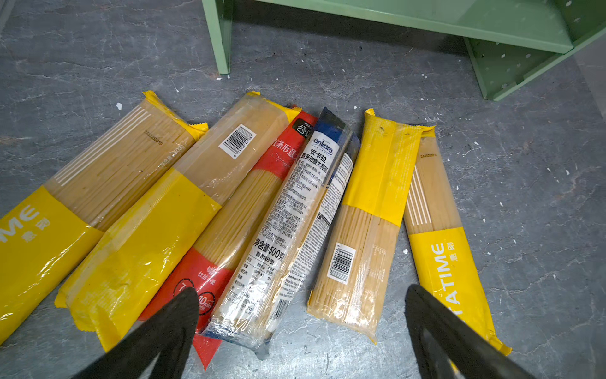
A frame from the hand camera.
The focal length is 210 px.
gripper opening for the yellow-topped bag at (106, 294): 6.8 cm
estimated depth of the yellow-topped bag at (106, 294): 18.9 cm
